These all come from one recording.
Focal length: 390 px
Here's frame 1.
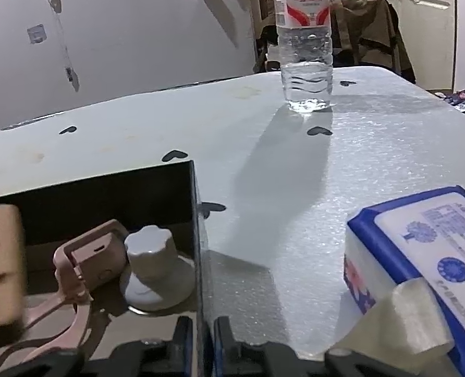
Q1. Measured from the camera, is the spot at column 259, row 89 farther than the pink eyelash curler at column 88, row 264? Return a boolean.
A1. true

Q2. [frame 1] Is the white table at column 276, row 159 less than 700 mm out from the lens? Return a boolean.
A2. true

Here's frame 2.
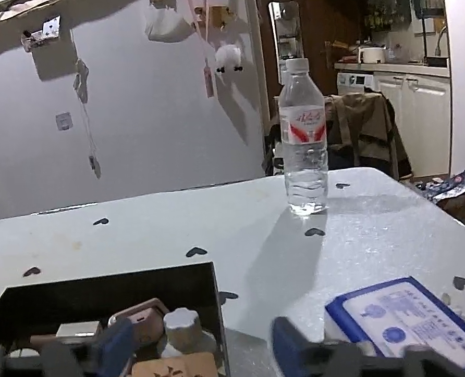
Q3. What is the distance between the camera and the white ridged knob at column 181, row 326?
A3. 285 mm.

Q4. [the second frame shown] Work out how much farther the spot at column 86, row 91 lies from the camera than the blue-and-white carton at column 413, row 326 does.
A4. The spot at column 86, row 91 is farther by 960 mm.

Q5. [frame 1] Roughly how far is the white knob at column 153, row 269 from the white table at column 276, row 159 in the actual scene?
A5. Roughly 190 mm in a straight line.

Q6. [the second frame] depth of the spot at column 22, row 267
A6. Depth: 490 mm.

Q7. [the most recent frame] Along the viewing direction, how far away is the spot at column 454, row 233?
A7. It's 447 mm away.

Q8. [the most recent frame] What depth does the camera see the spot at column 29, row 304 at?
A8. Estimated at 309 mm.

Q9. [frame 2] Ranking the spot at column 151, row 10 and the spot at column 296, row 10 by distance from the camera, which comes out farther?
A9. Looks like the spot at column 296, row 10.

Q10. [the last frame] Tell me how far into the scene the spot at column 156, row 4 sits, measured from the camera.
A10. Looks like 1124 mm.

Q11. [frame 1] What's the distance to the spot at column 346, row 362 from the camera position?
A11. Close to 76 mm.

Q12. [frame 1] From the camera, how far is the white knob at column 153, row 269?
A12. Roughly 212 mm.

